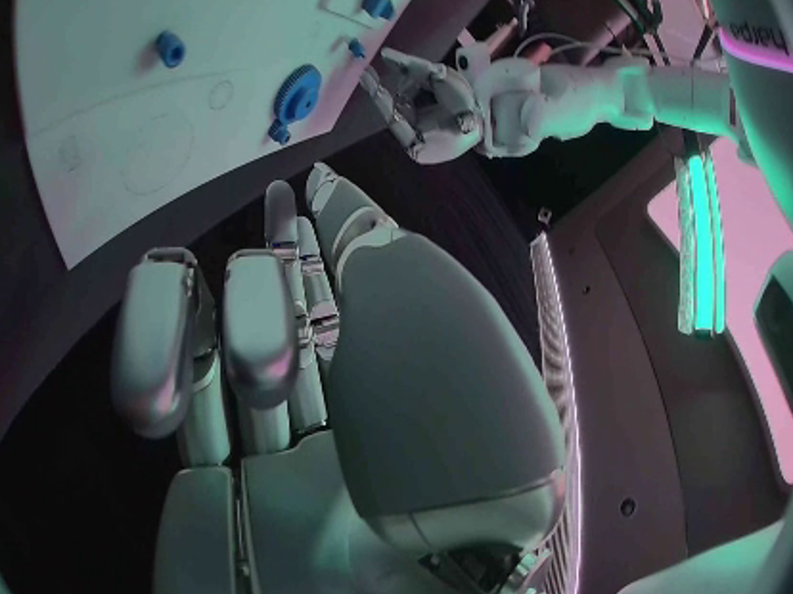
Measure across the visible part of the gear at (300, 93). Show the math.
Actual size ≈ 5.9 cm
Edges: (278, 116), (320, 74)
Size in the image = sqrt((320 - 278)^2 + (116 - 74)^2) = 59 px
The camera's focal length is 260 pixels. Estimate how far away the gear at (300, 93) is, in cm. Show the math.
Distance from the camera = focal length * actual size / size in the image = 260 * 5.9 / 59 = 26.0 cm
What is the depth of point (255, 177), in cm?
31.9
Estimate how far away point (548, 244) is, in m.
2.871
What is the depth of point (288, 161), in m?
0.378
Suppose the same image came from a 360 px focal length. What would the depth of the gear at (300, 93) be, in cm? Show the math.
Distance from the camera = focal length * actual size / size in the image = 360 * 5.9 / 59 = 36.0 cm
